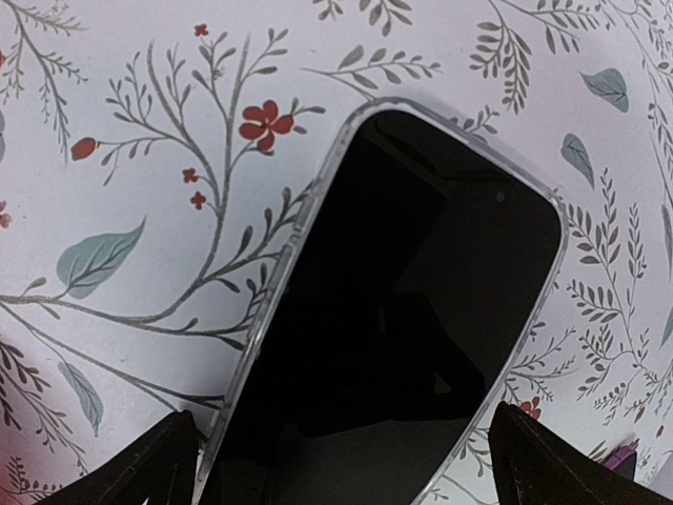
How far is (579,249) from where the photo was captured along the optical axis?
0.110 meters

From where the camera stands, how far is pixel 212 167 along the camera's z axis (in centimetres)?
8.5

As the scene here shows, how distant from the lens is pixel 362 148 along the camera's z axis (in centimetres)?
8.3

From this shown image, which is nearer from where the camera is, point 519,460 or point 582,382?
point 519,460

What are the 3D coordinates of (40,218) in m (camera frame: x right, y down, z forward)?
(-0.084, -0.009, 0.077)

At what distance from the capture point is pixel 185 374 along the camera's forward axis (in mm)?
92

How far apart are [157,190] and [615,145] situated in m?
0.160

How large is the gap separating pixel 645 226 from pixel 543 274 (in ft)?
0.260

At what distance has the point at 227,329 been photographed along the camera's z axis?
0.302ft

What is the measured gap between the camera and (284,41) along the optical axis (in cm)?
8.3

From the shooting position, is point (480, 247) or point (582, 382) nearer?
point (480, 247)

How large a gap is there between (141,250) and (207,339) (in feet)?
0.098

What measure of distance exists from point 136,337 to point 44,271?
0.113 feet

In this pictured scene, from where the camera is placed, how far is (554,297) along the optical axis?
111 millimetres

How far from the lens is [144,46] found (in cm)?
7.6

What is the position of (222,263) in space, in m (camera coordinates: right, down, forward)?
(-0.030, 0.003, 0.089)

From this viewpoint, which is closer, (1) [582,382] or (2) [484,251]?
(2) [484,251]

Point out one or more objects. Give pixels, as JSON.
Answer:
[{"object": "clear case", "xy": [298, 234]}]
